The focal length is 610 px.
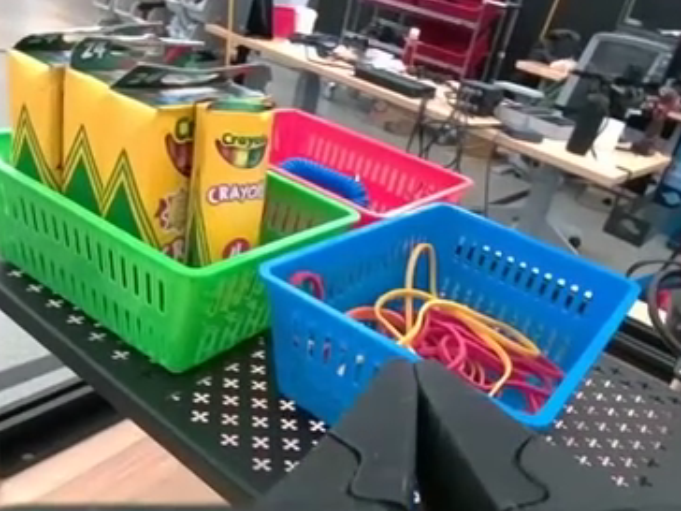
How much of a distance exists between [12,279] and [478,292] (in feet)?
0.753

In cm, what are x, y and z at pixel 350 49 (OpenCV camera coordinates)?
(4.5, -86.0, 258.5)

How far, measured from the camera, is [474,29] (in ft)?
13.961

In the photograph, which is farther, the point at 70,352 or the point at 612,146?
the point at 612,146

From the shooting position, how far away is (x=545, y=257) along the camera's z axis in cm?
30.4

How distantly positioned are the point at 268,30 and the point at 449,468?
2.630 meters

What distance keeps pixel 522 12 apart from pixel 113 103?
4.578m

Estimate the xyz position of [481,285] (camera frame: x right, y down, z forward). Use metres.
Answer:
(0.076, 0.016, 0.323)

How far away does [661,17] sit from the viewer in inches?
149.30

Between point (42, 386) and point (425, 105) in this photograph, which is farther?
point (425, 105)

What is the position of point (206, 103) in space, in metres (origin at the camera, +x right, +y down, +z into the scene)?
(-0.051, -0.058, 0.238)

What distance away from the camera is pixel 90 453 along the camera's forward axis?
1.221ft

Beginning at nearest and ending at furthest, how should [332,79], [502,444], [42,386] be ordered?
1. [502,444]
2. [42,386]
3. [332,79]

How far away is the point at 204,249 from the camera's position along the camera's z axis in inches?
10.15

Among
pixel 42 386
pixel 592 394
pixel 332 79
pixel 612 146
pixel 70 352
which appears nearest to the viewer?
pixel 70 352

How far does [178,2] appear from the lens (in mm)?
2723

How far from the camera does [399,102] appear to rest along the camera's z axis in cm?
206.6

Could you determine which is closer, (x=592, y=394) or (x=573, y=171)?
(x=592, y=394)

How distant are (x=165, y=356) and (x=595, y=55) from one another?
2.807 metres

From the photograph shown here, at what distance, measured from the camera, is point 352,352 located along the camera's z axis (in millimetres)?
204

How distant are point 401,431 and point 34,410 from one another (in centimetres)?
36.0

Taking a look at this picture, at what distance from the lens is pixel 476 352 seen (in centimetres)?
26.7

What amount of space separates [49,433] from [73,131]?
21.2 centimetres
